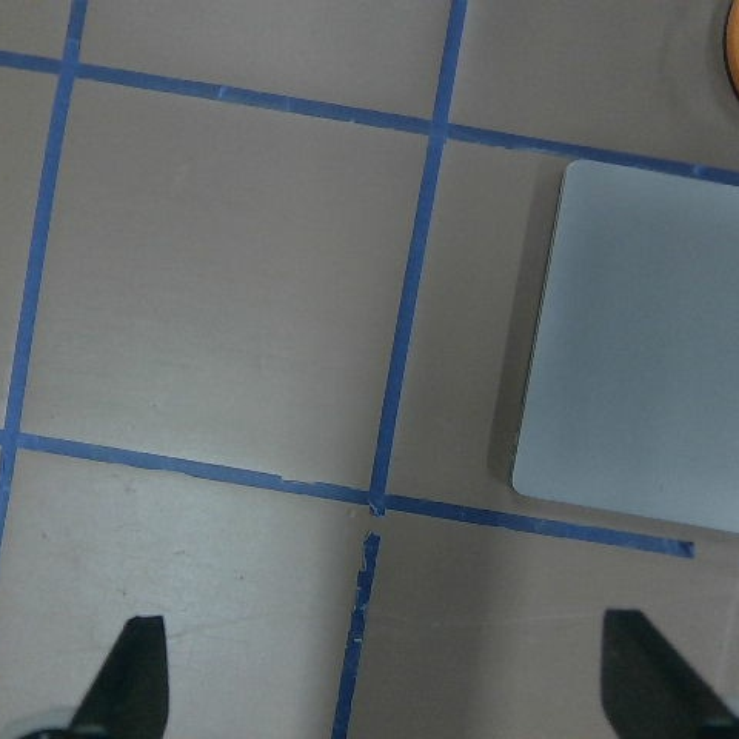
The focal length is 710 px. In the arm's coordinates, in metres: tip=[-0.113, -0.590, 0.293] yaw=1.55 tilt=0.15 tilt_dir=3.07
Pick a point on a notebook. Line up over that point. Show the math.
Notebook: pixel (659, 337)
Where the gripper would land: (345, 479)
Offset right in the picture ≈ 0.199 m
Offset up in the picture ≈ 0.086 m
Picture right, in the arm's axes = (cos(yaw), sin(yaw)) = (cos(1.55), sin(1.55)) = (0.021, 1.000)
Picture up, in the arm's axes = (-sin(yaw), cos(yaw)) = (-1.000, 0.021)
Move = offset right * picture right + offset up * picture up = 0.199 * (0.021, 1.000) + 0.086 * (-1.000, 0.021) = (-0.082, 0.201) m
Target = tip + move = (-0.113, -0.590) + (-0.082, 0.201) = (-0.195, -0.389) m
Length of the move = sqrt((-0.082)^2 + 0.201^2) = 0.217 m
Lined up before moving (within 0.02 m)? 0.217 >= 0.02, so no
